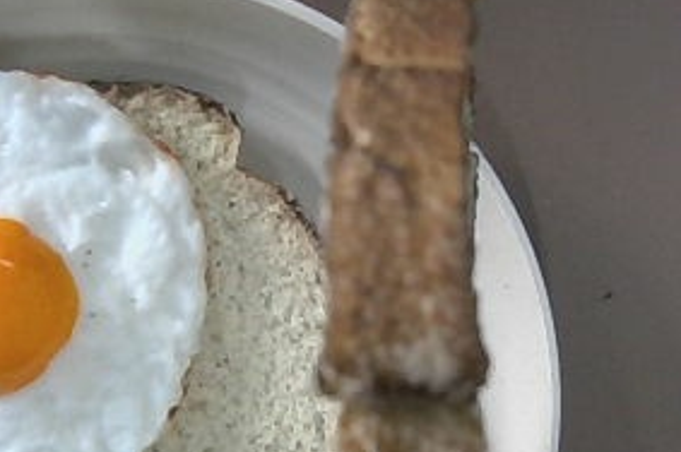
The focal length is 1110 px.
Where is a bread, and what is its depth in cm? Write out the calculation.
Location: (403, 361)
Edges: (324, 390), (482, 384)
Size in the image = √((482 − 324)² + (390 − 384)²) = 158 px
True size ≈ 1.7 cm
Depth = focal length × true size ÷ size in the image = 1110 × 1.7 ÷ 158 = 11.9 cm
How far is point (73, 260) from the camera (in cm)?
22.0
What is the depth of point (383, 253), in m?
0.115
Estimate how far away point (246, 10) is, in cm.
22.3
